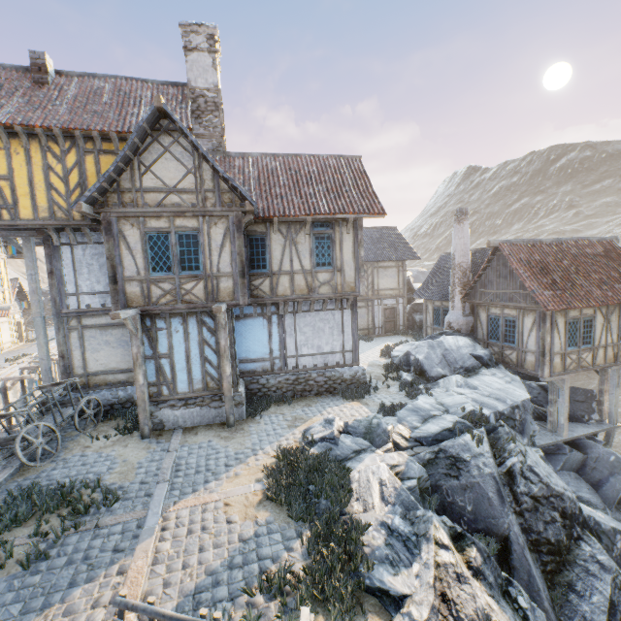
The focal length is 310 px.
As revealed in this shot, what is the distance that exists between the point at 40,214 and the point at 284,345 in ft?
30.8

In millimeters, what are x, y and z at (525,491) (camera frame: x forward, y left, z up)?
(7961, -5510, -4640)

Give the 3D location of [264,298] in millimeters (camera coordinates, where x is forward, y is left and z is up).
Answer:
(11508, 1708, 450)

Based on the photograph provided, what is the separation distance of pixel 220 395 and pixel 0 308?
1693cm

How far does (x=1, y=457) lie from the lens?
8.35m

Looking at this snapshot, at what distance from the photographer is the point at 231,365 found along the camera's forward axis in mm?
10562

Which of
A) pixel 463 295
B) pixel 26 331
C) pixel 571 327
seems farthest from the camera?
pixel 26 331

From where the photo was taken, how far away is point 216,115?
493 inches

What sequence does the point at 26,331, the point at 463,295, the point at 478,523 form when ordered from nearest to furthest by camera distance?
1. the point at 478,523
2. the point at 463,295
3. the point at 26,331

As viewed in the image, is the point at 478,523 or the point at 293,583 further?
the point at 478,523

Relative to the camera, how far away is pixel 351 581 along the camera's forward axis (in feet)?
15.2

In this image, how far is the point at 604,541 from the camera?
9.89 m

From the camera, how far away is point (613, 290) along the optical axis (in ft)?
45.9

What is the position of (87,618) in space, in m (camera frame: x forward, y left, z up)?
(4.52, 3.24, -4.48)

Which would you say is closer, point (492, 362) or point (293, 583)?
point (293, 583)

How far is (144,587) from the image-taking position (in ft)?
16.2

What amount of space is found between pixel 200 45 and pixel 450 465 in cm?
1689

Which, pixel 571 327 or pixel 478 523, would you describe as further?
pixel 571 327

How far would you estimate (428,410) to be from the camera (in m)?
10.1

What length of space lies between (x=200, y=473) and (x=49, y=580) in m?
3.14

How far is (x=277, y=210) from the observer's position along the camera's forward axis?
439 inches

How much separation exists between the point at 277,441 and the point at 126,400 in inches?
258

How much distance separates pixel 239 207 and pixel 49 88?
27.6 feet
